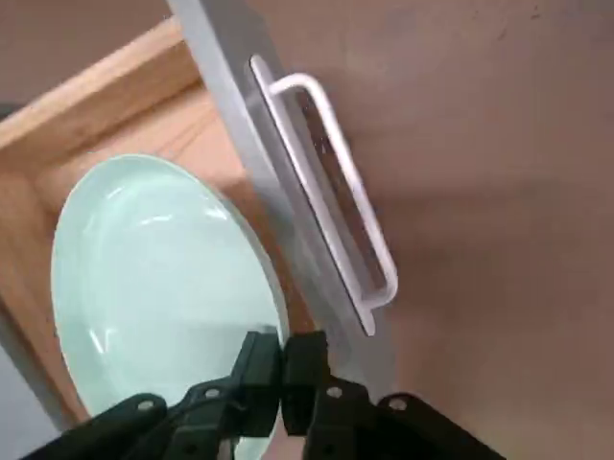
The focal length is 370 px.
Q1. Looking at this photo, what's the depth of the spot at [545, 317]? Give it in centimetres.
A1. About 49.4 cm

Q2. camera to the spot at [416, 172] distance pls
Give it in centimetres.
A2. About 47.6 cm

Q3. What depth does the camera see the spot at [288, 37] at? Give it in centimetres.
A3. About 46.1 cm

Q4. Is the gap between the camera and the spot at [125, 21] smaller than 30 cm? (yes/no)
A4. No

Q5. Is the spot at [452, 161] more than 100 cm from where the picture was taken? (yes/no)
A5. No

